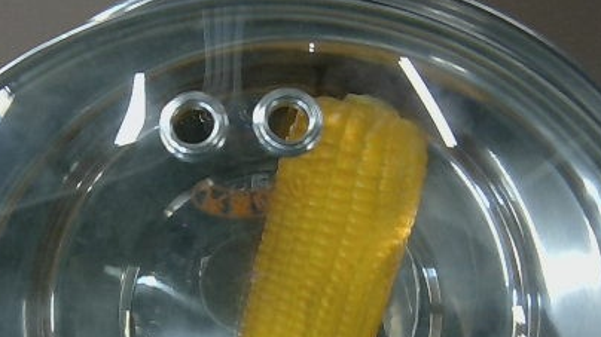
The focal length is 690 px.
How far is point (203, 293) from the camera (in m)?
0.293
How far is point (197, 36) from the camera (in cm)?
19.6
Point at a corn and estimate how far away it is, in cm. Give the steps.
Position in the image: (344, 198)
Edge pixels: (266, 218), (402, 251)
Size in pixels = sqrt((402 - 266)^2 + (251 - 218)^2) = 140 px
Physical size: about 4.8 cm
Depth = focal length * physical size / size in pixels = 690 * 4.8 / 140 = 23.7 cm
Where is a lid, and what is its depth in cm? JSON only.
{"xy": [43, 275], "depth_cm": 25.0}
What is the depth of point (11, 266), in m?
0.227
